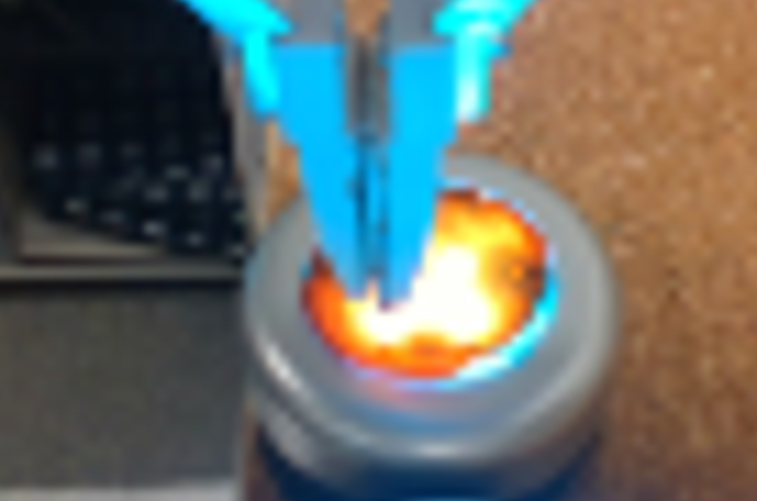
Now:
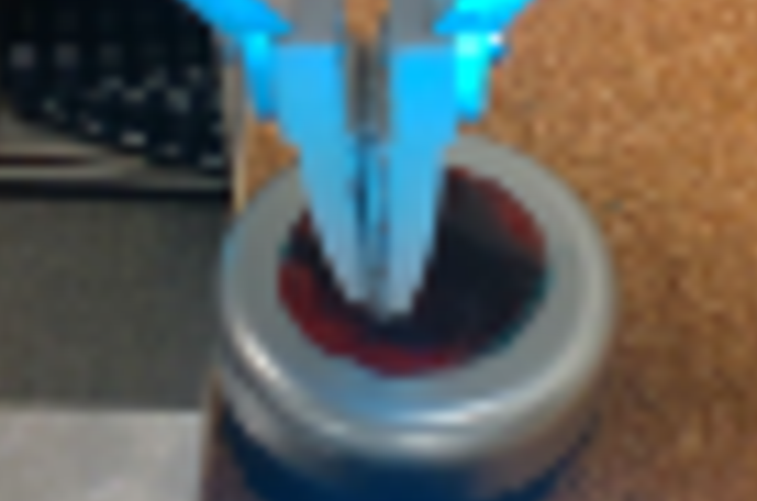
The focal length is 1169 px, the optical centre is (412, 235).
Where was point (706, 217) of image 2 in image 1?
[701, 234]
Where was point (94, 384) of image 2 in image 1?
[127, 476]
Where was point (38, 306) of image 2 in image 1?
[69, 401]
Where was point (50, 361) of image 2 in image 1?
[82, 456]
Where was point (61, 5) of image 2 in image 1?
[81, 106]
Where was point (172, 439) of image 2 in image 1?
out of view
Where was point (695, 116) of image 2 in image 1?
[686, 144]
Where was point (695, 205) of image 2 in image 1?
[690, 225]
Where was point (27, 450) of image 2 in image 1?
out of view
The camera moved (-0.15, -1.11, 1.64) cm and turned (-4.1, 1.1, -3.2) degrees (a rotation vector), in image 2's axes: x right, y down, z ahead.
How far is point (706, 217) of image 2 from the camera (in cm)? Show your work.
Same point in image 1: (701, 234)
Lens distortion: small
Corrected for the turn = (701, 234) rotated by (4.1, -1.1, 3.2) degrees = (680, 166)
Shift in y = 166 - 217 = -51 px
Pixels from centre = 166 - 235 = -69 px
Depth = (focal length × move down - pixels from centre × move ahead) / shift = (1169 × (-1.11) - (-69) × 1.64) / (-51) = (-1297.59 - (-113.16)) / (-51) = -1184.43 / (-51) = 23.2 cm
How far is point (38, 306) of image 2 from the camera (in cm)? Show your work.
Same point in image 1: (69, 401)
Lens distortion: small
Corrected for the turn = (69, 401) rotated by (4.1, -1.1, 3.2) degrees = (41, 297)
Shift in y = 297 - 306 = -9 px, too small to triangulate
Depth by eye ≈ 171.9 cm
